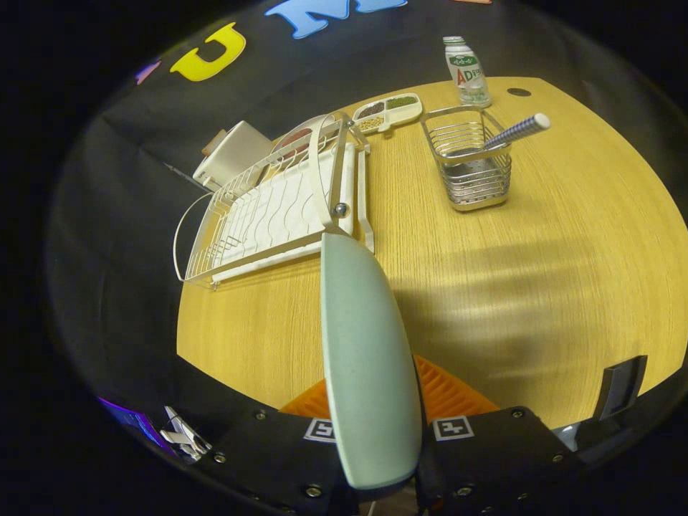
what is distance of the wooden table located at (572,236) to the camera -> 15.0 cm.
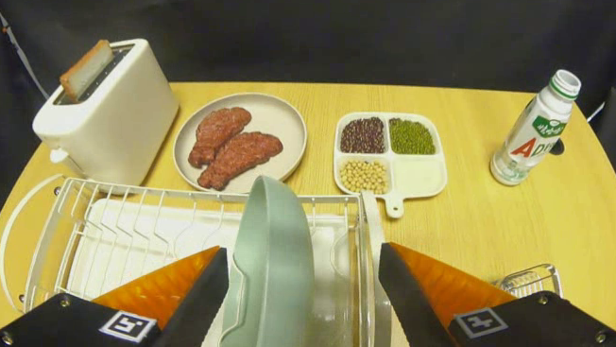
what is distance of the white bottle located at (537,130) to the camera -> 28.9 cm.
